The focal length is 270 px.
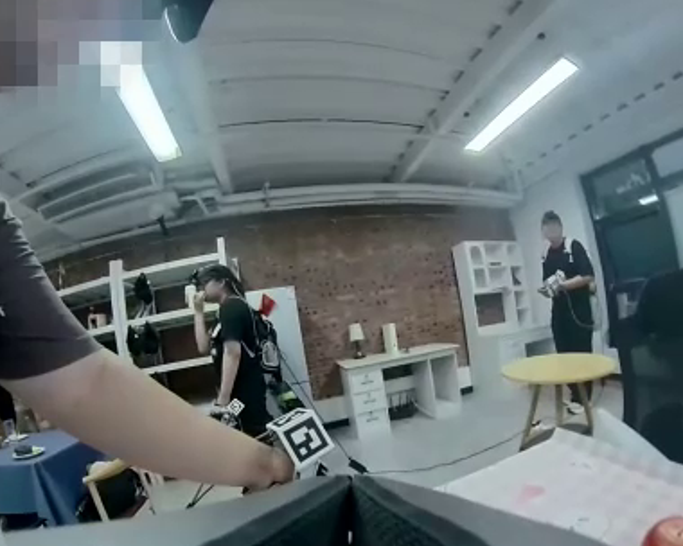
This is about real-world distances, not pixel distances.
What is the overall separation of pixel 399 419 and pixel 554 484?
8.740ft

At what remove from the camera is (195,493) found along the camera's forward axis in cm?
152.2

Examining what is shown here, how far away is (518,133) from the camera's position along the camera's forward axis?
108.65 inches

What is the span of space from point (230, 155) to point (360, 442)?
308.0cm

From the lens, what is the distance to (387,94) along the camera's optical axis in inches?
87.95

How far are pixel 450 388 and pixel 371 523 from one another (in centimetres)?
301.5

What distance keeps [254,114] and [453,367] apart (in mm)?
3024

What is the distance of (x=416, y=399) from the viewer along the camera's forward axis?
2.780 m

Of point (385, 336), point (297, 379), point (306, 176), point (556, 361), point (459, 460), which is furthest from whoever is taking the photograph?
point (306, 176)

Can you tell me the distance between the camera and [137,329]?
6.561 feet

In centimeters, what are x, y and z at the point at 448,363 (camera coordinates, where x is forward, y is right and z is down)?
(265.0, 115.0, 93.1)

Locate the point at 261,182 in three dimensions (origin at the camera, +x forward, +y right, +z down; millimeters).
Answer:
(3242, -936, -1097)

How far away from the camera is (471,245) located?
328.5 cm

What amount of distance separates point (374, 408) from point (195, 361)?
5.614ft

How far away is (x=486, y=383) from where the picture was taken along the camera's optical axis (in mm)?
2849

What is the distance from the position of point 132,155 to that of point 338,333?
104.05 inches

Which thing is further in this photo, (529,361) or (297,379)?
(297,379)

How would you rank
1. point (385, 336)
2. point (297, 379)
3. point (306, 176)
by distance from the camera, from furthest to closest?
point (306, 176) → point (385, 336) → point (297, 379)

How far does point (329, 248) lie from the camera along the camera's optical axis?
3.238 m

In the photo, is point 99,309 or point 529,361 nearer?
point 529,361

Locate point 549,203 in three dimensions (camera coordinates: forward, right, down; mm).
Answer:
(3257, 2785, -1095)

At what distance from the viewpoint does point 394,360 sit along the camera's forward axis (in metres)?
2.439

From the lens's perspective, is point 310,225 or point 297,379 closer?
point 297,379
